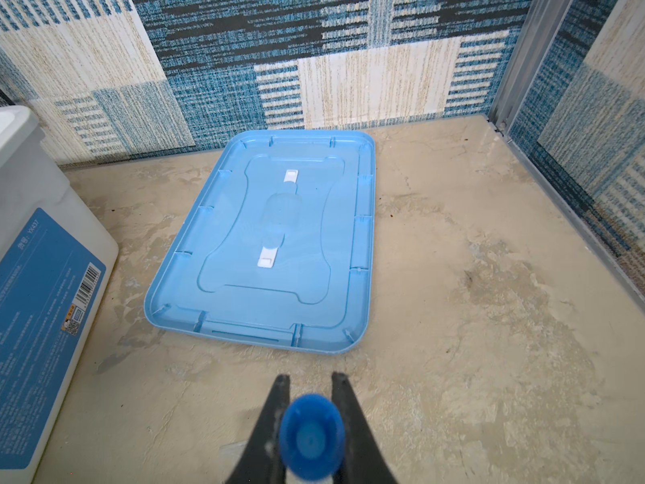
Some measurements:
Q1. At what distance from the camera does the blue-capped test tube at x=311, y=436 appear?
A1. 6.9 centimeters.

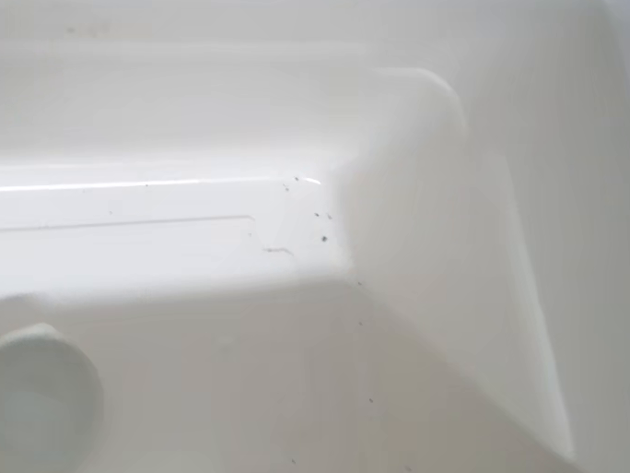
Q2. At what distance from the camera does the point at x=157, y=256 appear?
A2. 33.3 centimeters.

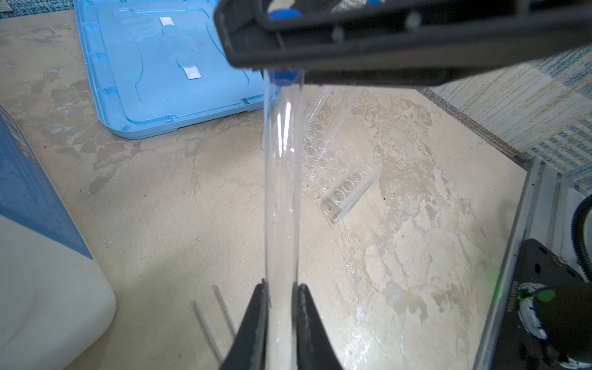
Q3. At what distance from the camera does the point at x=389, y=174 appear?
A3. 30.1 centimeters.

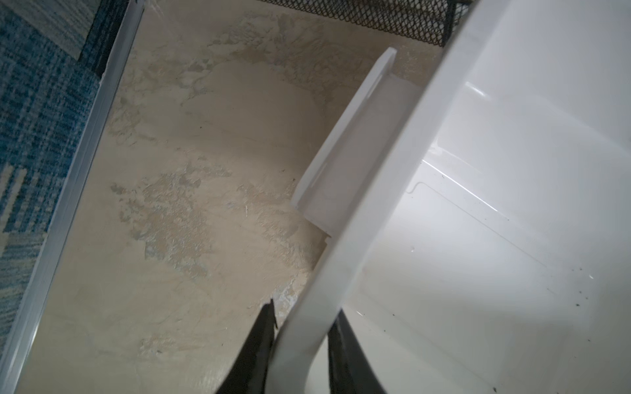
Q4. At what distance from the camera does the point at x=172, y=57 appear?
A4. 28.0 centimeters.

